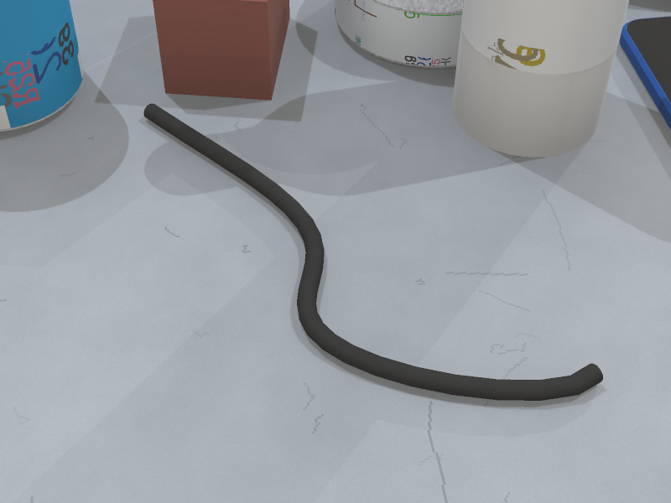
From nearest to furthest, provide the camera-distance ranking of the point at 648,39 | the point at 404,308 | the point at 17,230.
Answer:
the point at 404,308
the point at 17,230
the point at 648,39

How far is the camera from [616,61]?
0.451 metres

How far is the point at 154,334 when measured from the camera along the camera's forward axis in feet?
1.125

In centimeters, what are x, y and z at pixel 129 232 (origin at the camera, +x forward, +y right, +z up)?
(37.6, -7.5, 0.7)

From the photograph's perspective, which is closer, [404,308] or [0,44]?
[404,308]

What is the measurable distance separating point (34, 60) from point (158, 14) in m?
0.051

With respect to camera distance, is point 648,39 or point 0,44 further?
point 648,39

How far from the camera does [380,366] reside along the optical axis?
1.073 feet

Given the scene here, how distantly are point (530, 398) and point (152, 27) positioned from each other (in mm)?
249

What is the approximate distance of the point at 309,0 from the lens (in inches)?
18.95

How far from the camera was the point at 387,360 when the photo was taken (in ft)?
1.078

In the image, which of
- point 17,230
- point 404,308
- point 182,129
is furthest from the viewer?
point 182,129

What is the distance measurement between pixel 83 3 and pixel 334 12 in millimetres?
116

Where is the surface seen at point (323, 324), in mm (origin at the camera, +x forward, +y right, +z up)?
(339, -4, -24)

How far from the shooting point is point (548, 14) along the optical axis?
1.179ft

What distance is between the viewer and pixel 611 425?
0.320m

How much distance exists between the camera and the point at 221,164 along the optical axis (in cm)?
39.7

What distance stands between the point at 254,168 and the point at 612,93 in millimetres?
157

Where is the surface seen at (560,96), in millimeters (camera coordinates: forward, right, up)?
(385, 84, 58)

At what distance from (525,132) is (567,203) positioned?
3.2 centimetres

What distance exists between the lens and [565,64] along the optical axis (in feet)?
1.229

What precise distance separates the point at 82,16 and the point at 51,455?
0.234 metres

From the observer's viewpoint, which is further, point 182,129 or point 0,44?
point 182,129
